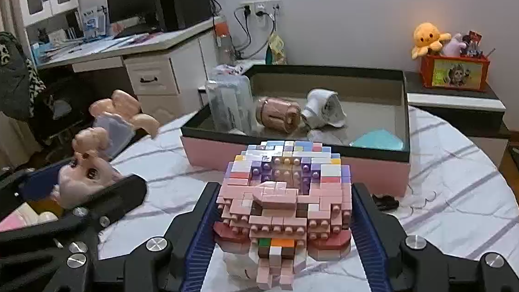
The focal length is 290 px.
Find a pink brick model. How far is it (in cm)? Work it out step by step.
Pixel: (285, 194)
Opposite edges: (220, 213), (350, 217)
Size in pixels = √((350 − 220)² + (217 − 213)²) = 130 px
Actual size ≈ 4.6 cm
Distance = focal length × actual size ÷ size in pixels = 290 × 4.6 ÷ 130 = 10.3 cm
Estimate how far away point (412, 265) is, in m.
0.065
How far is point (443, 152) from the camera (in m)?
0.320
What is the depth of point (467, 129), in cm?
104.2
